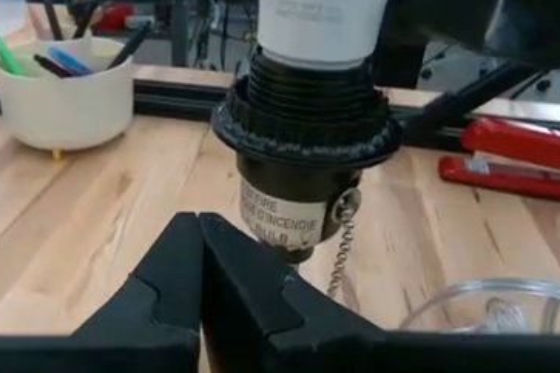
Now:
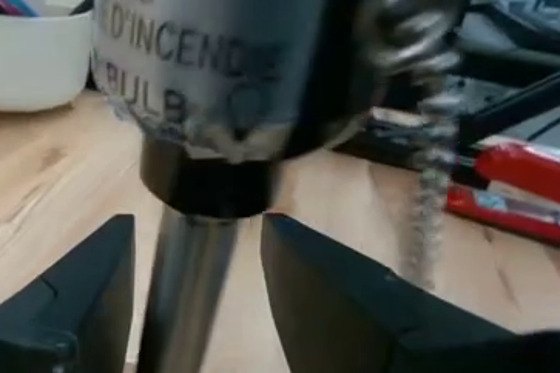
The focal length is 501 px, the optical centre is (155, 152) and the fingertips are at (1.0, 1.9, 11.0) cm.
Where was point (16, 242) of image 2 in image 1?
[121, 257]
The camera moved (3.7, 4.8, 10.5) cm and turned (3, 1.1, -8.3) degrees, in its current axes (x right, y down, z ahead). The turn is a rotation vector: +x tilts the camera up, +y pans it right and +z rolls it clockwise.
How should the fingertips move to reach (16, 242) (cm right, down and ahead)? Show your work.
Same point in image 1: (121, 257)
Lens distortion: small
Without the rotation = (121, 257) rotated by (-3, -1.1, 8.3) degrees = (94, 278)
Disparity in x = 94 − 16 = 78 px
Pixels from centre = 94 − 155 = -61 px
Depth = (focal length × move right − pixels from centre × move ahead) ÷ disparity = (501 × 3.7 − (-61) × 10.5) ÷ 78 = (1853.7 − (-640.5)) ÷ 78 = 2494.2 ÷ 78 = 32.0 cm
Right of the camera = (x − centre x) × depth ÷ focal length = (16 − 155) × 32.0 ÷ 501 = -8.9 cm
Down from the camera = (y − centre y) × depth ÷ focal length = (242 − 152) × 32.0 ÷ 501 = 5.7 cm
Offset = (right, down, depth) − fingertips = (-8.9, 5.7, 32.0) − (1.0, 1.9, 11.0) = (-9.9, 3.8, 21.0) cm
If I closed now, would that point be between the fingertips? no
